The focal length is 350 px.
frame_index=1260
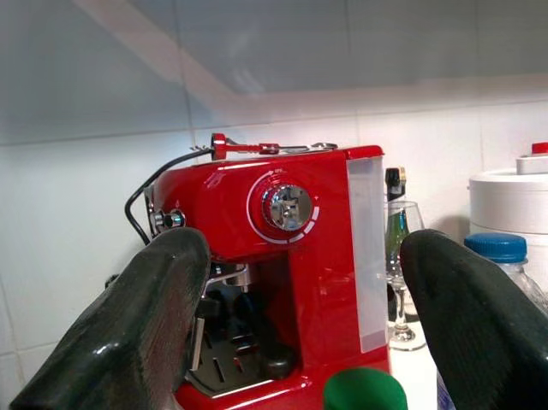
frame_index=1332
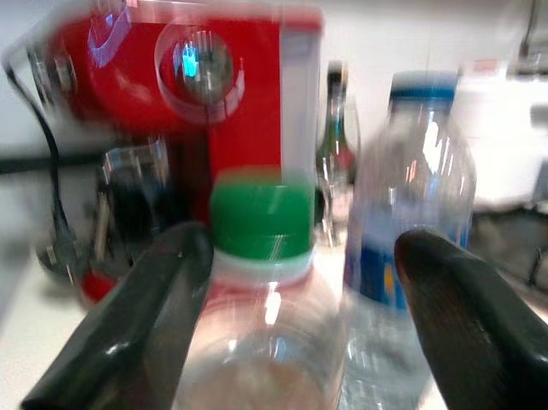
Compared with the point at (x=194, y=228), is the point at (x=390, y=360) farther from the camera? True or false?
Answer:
True.
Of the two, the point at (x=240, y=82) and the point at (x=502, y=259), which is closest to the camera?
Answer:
point at (x=240, y=82)
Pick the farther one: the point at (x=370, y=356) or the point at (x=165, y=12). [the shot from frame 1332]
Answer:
point at (x=165, y=12)
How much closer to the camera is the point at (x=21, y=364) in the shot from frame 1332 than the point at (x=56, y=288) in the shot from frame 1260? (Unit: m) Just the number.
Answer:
0.188
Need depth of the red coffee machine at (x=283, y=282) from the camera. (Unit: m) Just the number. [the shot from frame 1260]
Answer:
0.386
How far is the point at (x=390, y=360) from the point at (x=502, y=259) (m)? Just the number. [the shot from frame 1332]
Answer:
0.315
